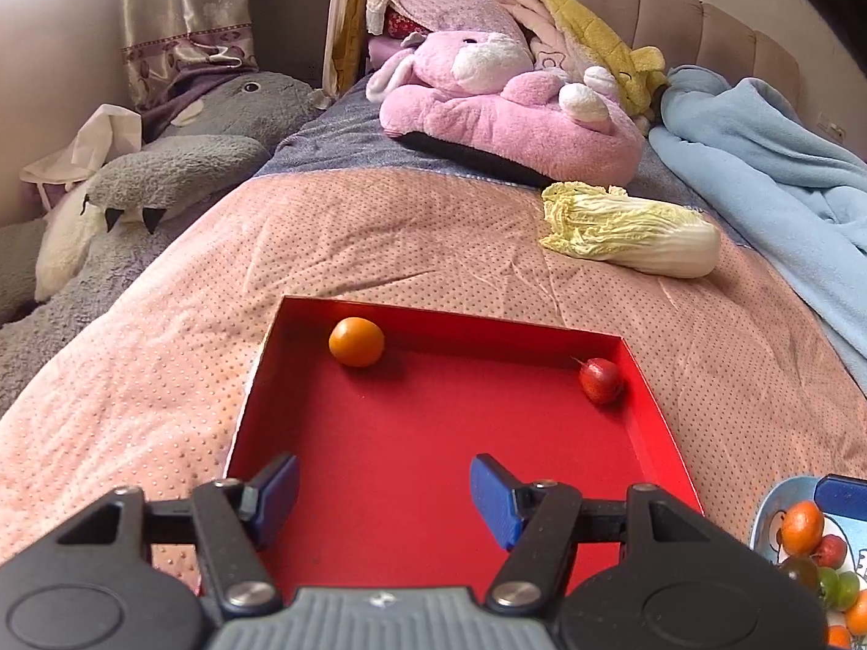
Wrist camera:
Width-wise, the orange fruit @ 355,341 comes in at 3 cm.
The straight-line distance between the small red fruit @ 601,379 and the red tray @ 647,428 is 5 cm.
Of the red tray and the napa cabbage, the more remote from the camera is the napa cabbage.
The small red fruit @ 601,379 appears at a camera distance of 27 cm.
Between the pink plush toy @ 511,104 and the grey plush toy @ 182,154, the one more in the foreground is the pink plush toy.
